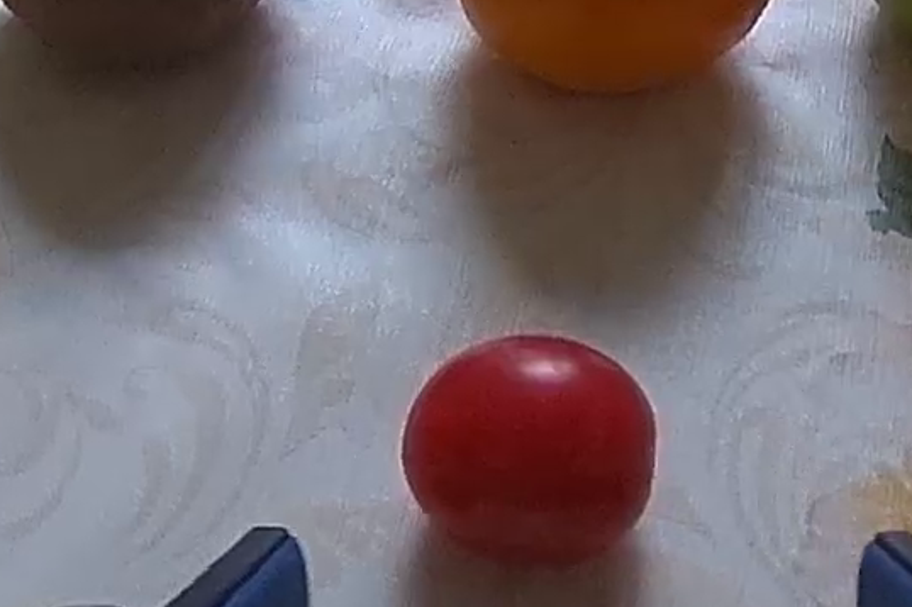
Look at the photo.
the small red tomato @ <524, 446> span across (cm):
3.2
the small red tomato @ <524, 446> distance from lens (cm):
15.3
